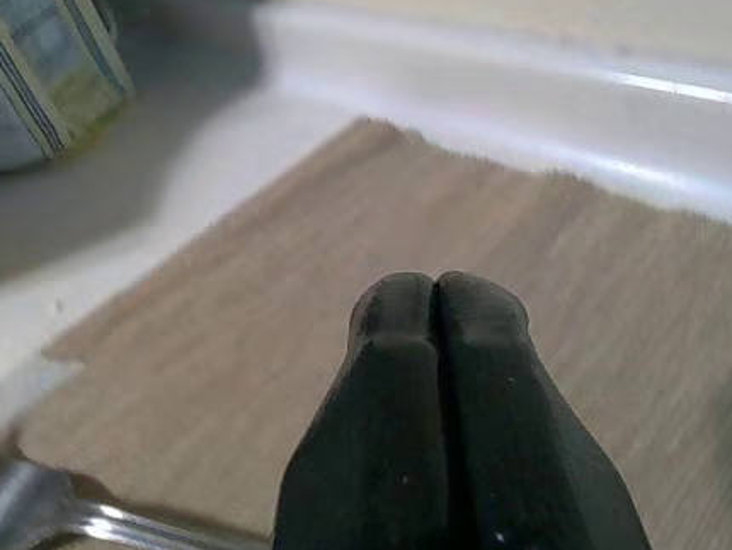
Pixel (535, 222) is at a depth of 210 millimeters.
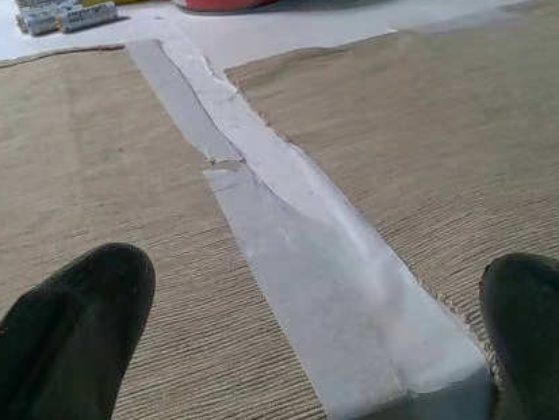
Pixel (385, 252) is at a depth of 179 millimeters.
